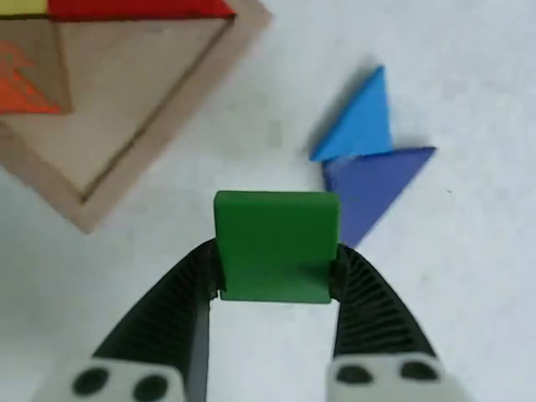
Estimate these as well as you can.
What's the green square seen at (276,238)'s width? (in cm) 3.8 cm.
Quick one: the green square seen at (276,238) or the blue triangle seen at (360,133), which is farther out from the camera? The blue triangle.
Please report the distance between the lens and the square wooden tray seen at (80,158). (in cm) 15.7 cm.
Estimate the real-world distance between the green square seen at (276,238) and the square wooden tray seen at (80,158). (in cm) 9.4 cm.
